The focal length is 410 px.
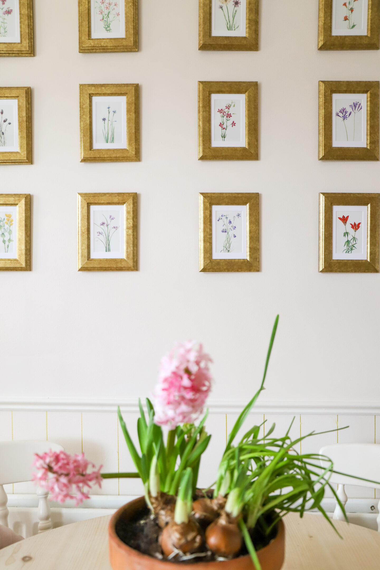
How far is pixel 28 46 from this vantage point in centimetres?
168

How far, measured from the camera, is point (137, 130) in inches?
66.7

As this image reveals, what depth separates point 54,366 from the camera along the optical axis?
1.73m

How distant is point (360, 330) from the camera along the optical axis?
1.71 meters

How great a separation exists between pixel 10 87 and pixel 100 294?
948mm

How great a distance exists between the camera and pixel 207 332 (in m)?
1.71

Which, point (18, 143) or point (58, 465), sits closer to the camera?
point (58, 465)

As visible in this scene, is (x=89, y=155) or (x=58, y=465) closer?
(x=58, y=465)

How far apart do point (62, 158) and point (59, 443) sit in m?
1.20

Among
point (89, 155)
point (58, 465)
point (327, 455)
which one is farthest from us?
point (89, 155)

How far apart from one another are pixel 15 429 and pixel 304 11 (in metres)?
2.11

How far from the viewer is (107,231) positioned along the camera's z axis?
171 centimetres

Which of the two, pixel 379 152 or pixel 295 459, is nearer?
pixel 295 459

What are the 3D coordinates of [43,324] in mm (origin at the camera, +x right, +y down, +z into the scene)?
(-623, 166, 1735)

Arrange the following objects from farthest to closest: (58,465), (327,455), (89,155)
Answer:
(89,155) → (327,455) → (58,465)

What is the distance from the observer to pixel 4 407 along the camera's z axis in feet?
5.62

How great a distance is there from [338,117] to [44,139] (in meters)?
1.23

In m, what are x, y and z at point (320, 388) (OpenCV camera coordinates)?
(0.54, 0.43, 1.70)

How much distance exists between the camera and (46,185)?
1.72 metres

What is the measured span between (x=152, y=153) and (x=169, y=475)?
133cm

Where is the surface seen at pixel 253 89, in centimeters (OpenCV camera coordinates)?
(26, -80, 168)

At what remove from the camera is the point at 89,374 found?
1722 mm

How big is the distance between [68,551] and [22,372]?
3.01 feet
